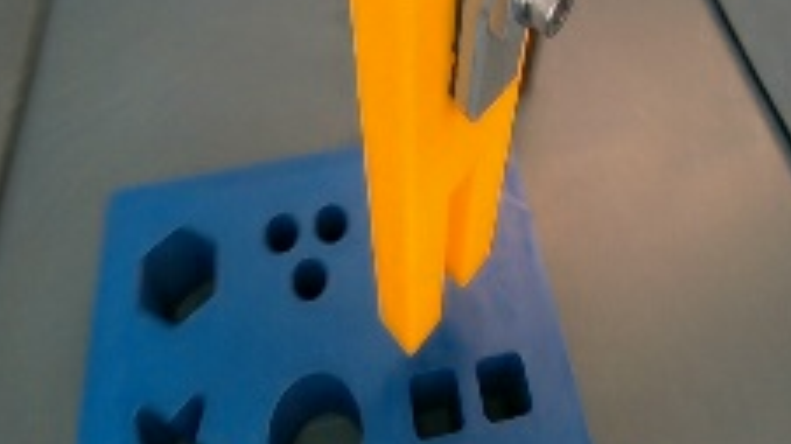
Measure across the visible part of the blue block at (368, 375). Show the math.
Physical size ≈ 22.9 cm
Endpoints: (89, 375), (572, 375)
Size in pixels = 572 − 89 = 483 px
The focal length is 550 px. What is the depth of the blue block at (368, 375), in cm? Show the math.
Depth = focal length × physical size ÷ size in pixels = 550 × 22.9 ÷ 483 = 26.1 cm
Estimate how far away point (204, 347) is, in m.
0.264
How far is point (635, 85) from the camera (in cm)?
40.4
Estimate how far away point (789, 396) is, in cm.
30.5
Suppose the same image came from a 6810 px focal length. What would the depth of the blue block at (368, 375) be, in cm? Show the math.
Depth = focal length × physical size ÷ size in pixels = 6810 × 22.9 ÷ 483 = 322.9 cm
